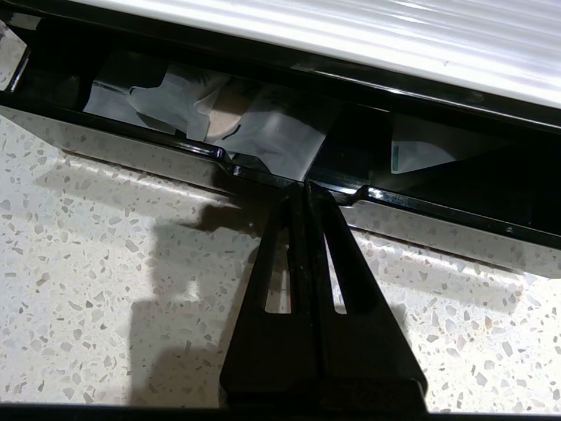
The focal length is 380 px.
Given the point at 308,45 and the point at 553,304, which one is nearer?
the point at 308,45

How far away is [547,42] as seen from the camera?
0.113 m

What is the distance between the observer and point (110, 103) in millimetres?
148

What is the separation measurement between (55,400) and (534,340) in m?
0.195

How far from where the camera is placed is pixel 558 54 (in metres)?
0.113

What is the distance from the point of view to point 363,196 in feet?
0.388

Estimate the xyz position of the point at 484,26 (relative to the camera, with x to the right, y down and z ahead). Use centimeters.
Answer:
(6.0, -5.4, 11.4)

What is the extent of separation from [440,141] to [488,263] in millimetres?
56

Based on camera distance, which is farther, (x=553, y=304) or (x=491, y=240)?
(x=553, y=304)

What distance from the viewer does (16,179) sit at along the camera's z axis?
17.1 centimetres

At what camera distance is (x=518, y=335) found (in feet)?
0.508

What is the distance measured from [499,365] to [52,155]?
0.213 metres

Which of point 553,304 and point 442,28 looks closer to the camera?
point 442,28

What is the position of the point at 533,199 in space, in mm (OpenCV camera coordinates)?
(103, -4, 156)

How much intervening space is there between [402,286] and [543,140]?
0.244 feet

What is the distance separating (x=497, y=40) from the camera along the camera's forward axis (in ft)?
0.372

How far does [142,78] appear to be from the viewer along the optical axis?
5.84 inches
